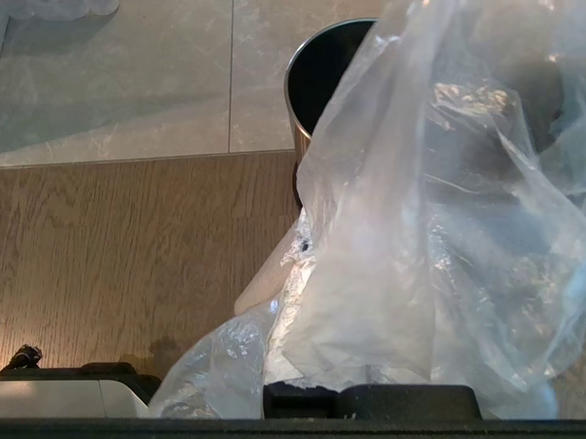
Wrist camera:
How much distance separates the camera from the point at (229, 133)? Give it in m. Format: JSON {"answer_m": 0.801}
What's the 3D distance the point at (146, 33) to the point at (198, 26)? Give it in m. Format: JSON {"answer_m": 0.118}
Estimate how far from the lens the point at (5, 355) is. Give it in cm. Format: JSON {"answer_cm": 70.0}
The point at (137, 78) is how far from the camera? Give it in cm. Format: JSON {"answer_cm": 85.7}
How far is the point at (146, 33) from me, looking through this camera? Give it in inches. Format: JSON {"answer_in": 35.3}
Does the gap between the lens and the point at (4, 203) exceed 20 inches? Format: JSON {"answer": true}
